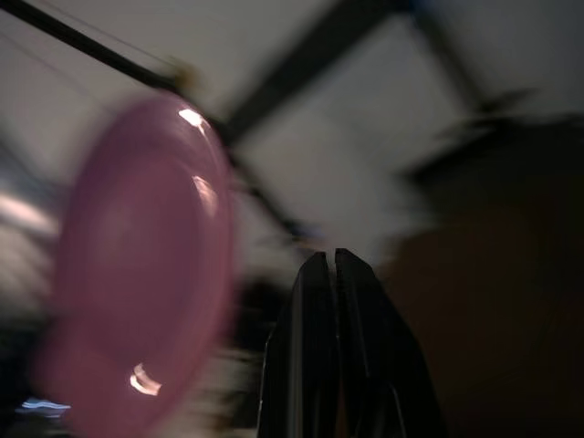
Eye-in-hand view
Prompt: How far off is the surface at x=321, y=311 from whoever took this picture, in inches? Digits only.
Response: 3

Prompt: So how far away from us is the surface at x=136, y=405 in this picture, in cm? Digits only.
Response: 21

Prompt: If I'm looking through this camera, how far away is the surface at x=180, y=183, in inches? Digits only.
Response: 9

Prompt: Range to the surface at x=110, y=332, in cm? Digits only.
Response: 24

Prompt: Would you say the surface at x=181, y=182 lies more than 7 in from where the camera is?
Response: yes

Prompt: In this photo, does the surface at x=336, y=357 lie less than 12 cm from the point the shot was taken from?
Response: yes

